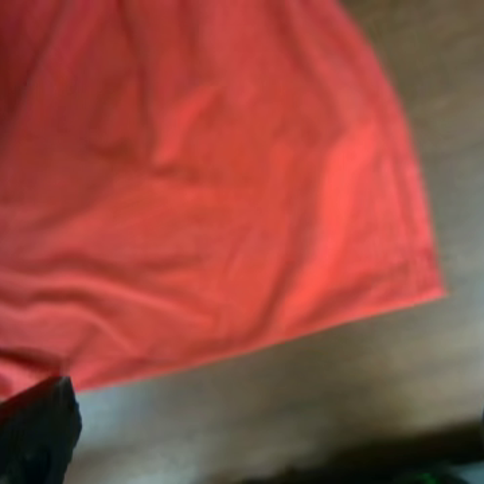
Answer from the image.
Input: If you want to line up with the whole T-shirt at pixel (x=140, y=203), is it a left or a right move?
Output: left
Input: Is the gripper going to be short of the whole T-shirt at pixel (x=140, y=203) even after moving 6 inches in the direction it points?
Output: yes
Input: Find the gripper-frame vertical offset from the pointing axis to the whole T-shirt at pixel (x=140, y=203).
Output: 1.7 inches down
